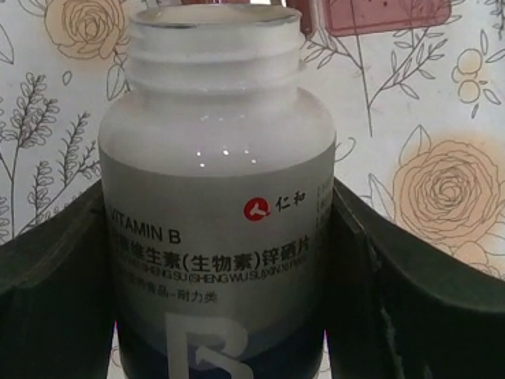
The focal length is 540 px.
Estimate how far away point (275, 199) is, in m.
0.10
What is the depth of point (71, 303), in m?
0.09
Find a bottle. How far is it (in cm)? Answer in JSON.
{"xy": [216, 149], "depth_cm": 9.4}
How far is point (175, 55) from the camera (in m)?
0.10
